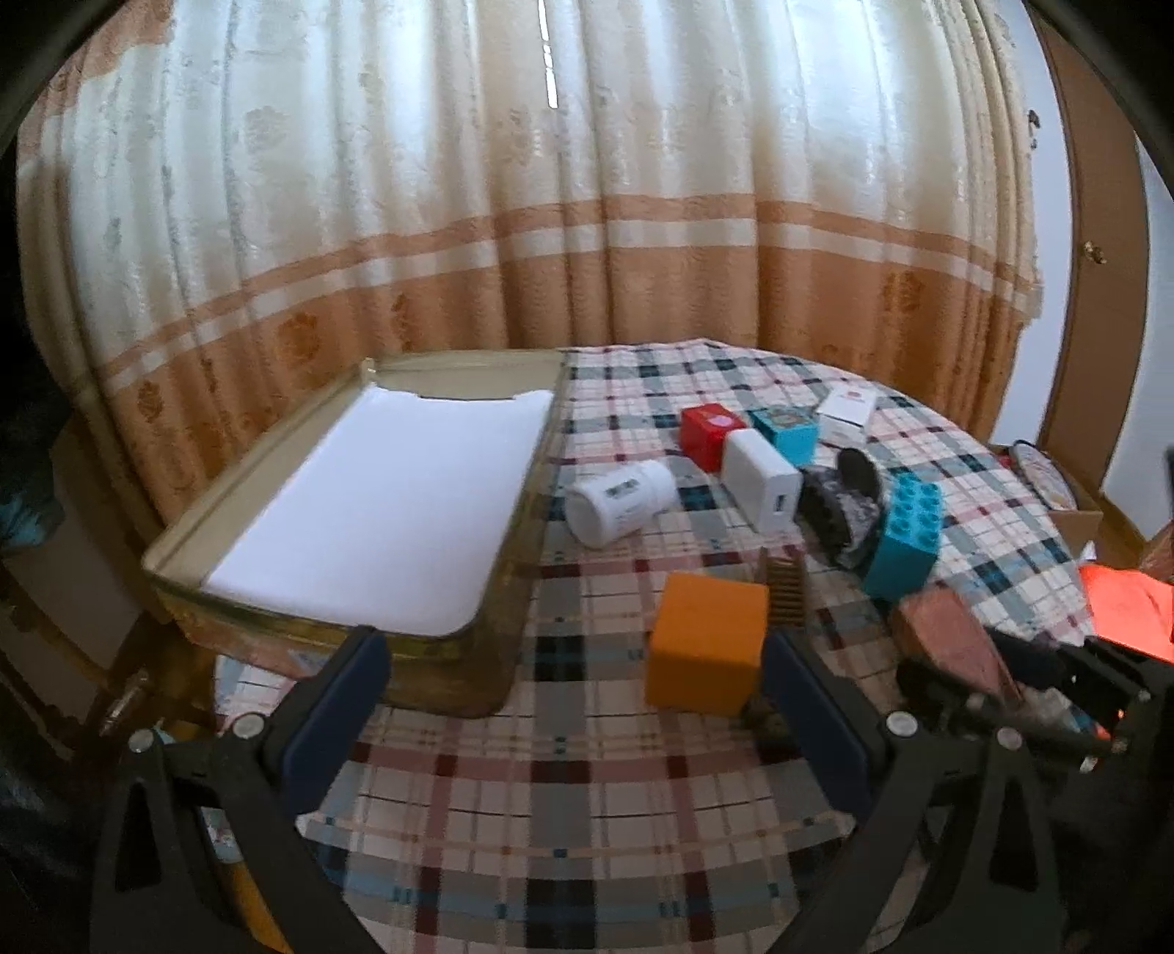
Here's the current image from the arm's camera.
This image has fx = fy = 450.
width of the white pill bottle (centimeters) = 3.2
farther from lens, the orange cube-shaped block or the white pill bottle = white pill bottle
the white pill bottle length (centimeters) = 6.3
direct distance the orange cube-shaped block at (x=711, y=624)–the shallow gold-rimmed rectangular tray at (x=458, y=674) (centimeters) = 8.7
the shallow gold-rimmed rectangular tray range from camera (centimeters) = 13.6
